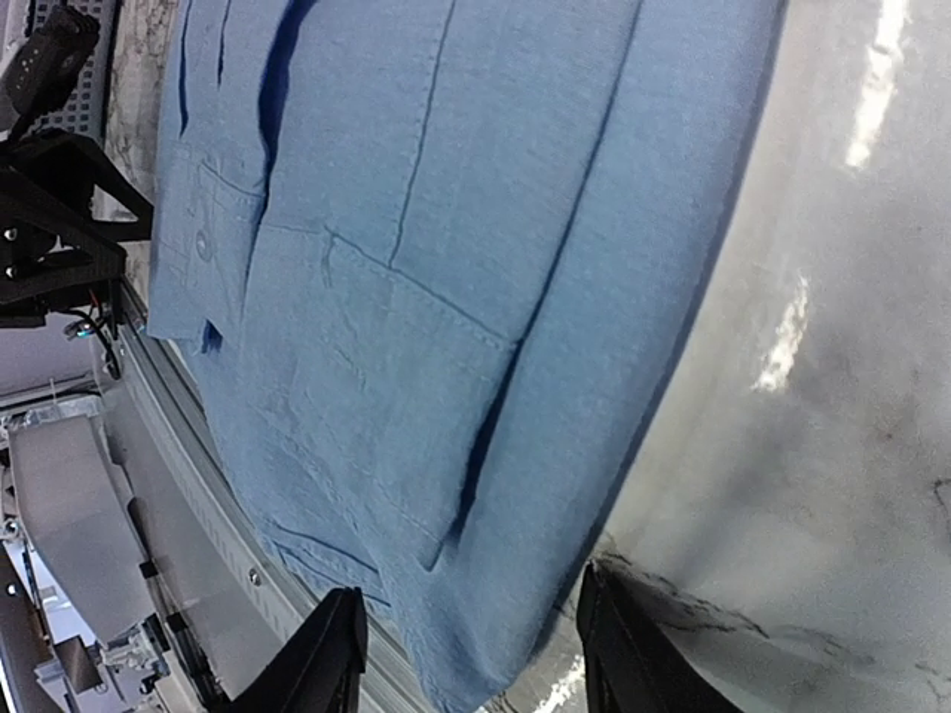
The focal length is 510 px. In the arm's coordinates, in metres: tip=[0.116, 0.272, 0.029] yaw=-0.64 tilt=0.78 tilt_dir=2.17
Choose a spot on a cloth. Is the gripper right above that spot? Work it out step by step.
Cloth: at (443, 214)
Spot straight below the gripper: (497, 591)
Gap right in the image: about -0.013 m
Gap up in the image: about 0.075 m
Image right, in the arm's axes = (cos(yaw), sin(yaw)) = (cos(-0.64), sin(-0.64)) = (0.802, -0.597)
Image up, in the arm's axes = (-sin(yaw), cos(yaw)) = (0.597, 0.802)
Move = gap right * image right + gap up * image up = -0.013 * (0.802, -0.597) + 0.075 * (0.597, 0.802) = (0.034, 0.068) m
Goal = tip + move = (0.116, 0.272) + (0.034, 0.068) = (0.150, 0.340) m
Distance to move = sqrt(0.034^2 + 0.068^2) = 0.076 m
Lined up (within 0.02 m)? 0.076 >= 0.02, so no
